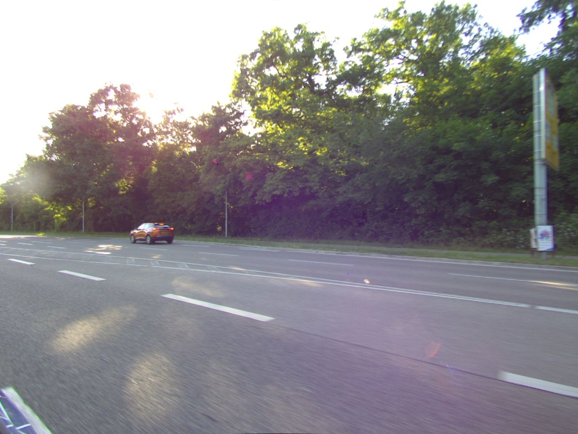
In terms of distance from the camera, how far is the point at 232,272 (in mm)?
11096

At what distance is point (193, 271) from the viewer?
11441 millimetres

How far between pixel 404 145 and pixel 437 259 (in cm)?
784

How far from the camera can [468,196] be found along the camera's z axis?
61.5 ft

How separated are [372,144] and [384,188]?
2.87 metres

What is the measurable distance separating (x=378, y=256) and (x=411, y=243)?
18.5 ft

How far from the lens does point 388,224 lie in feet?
71.2

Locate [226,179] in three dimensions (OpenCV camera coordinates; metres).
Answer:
(-5.05, -2.94, 28.82)

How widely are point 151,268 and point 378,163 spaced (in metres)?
15.1

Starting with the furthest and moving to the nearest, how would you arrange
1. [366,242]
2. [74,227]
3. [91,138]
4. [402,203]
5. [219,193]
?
[74,227] → [91,138] → [219,193] → [366,242] → [402,203]

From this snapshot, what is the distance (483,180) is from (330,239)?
10.3 metres

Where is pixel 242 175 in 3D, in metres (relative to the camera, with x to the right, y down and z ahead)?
(-3.33, -2.83, 25.46)

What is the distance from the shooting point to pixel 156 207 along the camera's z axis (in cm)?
4248

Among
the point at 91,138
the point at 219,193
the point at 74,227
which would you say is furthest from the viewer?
the point at 74,227

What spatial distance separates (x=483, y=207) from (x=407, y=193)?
14.9ft

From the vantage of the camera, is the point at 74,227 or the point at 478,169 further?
the point at 74,227

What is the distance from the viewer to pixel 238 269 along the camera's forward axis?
11684 millimetres

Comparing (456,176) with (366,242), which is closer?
(456,176)

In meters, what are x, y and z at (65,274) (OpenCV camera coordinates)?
(-6.75, 1.68, 10.68)

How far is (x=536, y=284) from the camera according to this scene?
346 inches

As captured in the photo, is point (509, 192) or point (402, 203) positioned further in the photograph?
point (402, 203)

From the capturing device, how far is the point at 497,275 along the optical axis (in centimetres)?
1039

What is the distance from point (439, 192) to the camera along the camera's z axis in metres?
19.9
